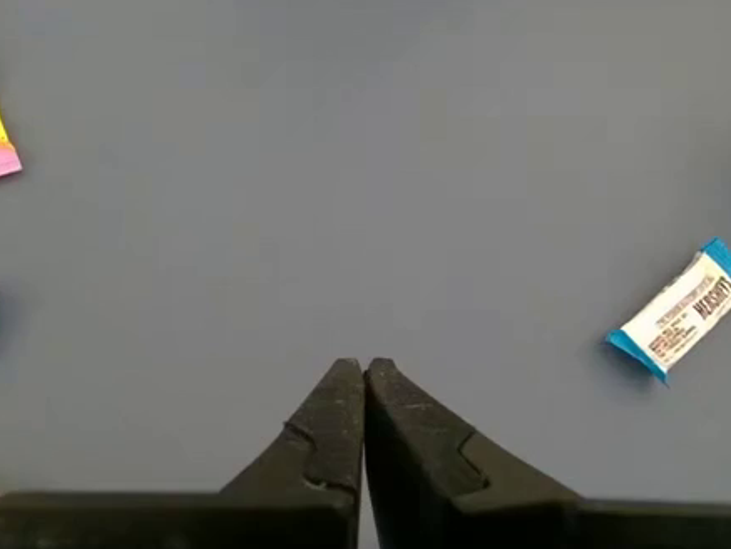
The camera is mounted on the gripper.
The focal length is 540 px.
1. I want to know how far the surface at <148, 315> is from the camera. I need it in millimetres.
217
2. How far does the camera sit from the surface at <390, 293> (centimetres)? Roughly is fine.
25
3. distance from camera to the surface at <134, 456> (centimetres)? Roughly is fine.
20
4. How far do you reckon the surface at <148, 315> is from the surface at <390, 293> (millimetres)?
107
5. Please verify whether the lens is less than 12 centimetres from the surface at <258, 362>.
No
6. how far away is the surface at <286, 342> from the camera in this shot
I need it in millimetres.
227
